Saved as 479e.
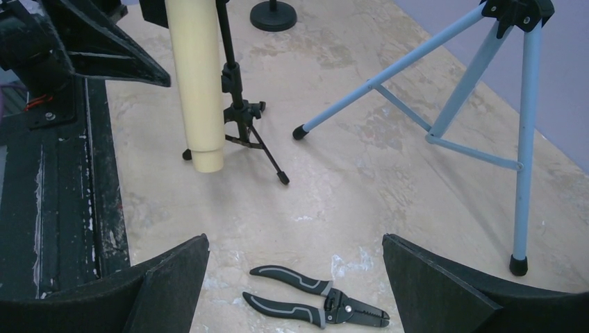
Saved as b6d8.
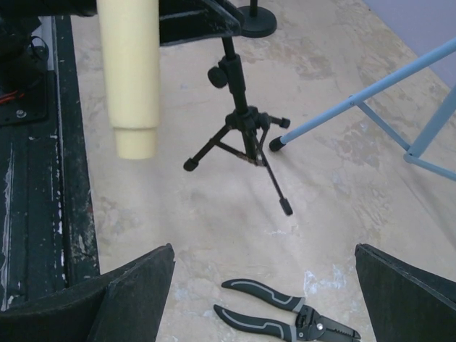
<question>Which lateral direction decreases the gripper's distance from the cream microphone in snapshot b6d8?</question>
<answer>left</answer>
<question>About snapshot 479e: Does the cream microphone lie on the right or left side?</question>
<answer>left</answer>
